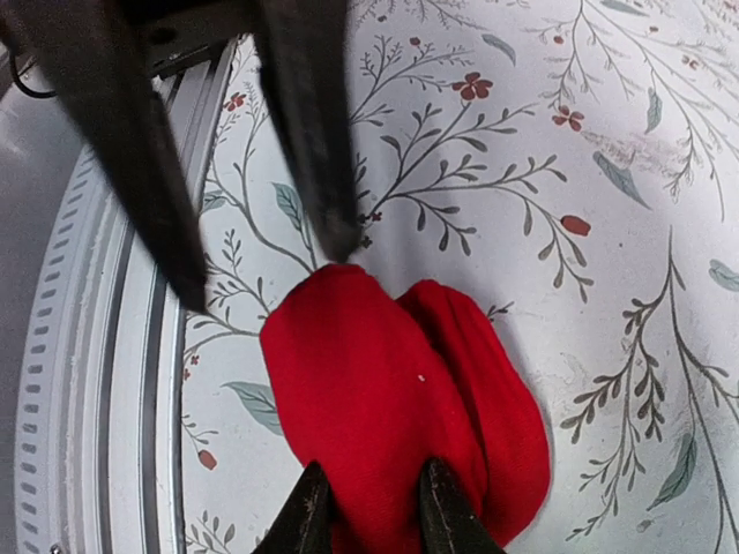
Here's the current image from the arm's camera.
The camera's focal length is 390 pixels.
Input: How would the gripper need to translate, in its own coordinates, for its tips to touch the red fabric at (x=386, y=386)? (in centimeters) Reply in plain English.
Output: My fingers reach the red fabric once I move 0 cm to the right, 3 cm up and 0 cm forward.
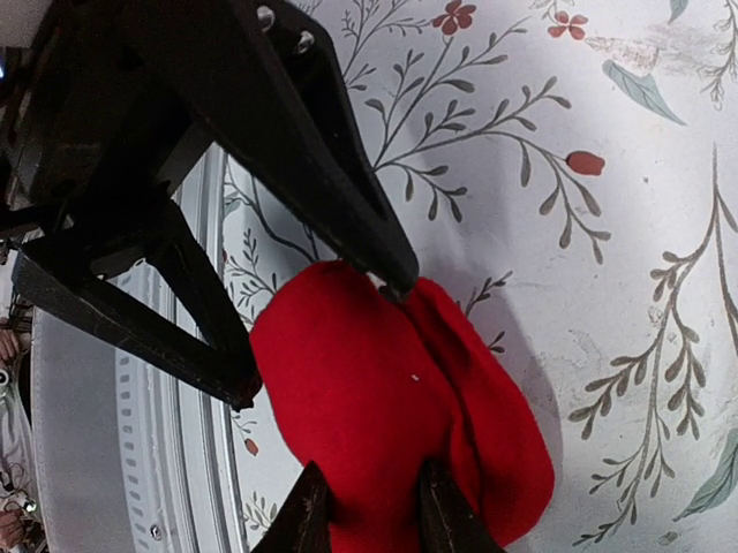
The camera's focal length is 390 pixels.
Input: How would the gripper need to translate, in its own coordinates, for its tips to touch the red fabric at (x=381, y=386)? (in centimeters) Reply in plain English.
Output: My fingers reach the red fabric once I move 0 cm to the right, 3 cm up and 0 cm back.
